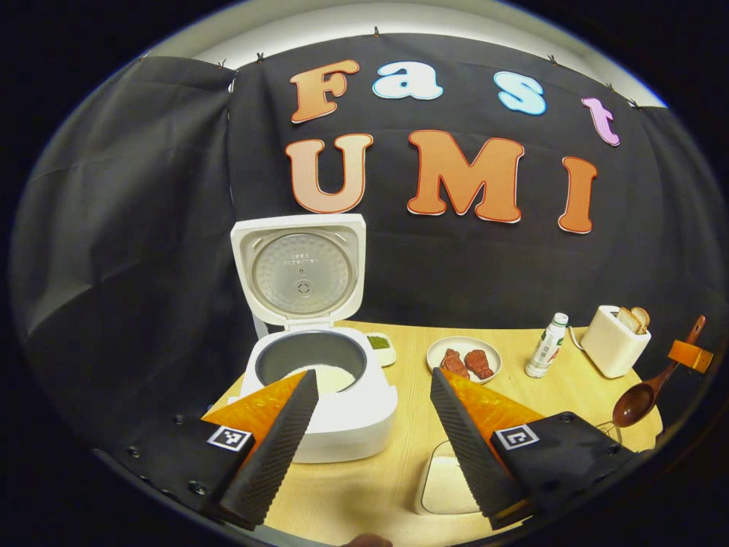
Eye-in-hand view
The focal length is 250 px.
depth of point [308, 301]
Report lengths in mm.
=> 495 mm.
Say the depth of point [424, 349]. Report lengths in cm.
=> 65 cm.
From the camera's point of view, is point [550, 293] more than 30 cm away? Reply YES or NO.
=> YES.
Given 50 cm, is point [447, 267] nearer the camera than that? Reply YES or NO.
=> NO.
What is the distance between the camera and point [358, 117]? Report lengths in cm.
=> 65 cm.
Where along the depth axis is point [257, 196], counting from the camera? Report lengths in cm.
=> 89 cm.
